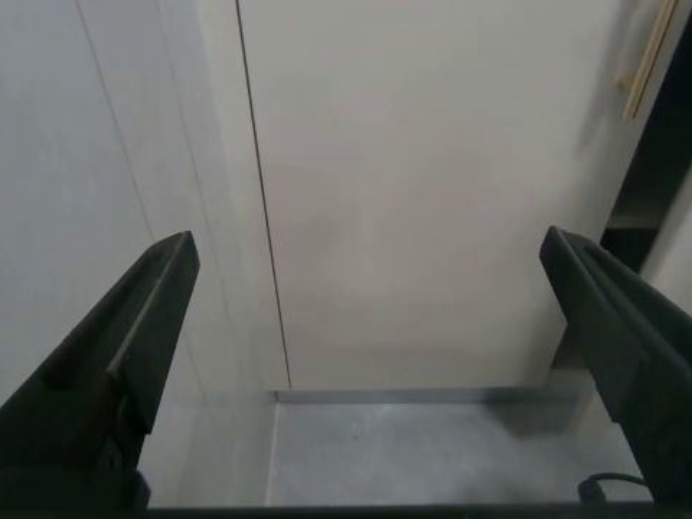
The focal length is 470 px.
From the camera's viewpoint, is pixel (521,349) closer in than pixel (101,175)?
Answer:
No
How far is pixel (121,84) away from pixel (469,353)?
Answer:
About 56.1 cm
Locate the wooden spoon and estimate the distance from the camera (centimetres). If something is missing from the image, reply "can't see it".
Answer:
can't see it
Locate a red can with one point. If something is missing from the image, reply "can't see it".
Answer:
can't see it
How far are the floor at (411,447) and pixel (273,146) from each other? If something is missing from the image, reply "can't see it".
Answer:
About 52.8 cm
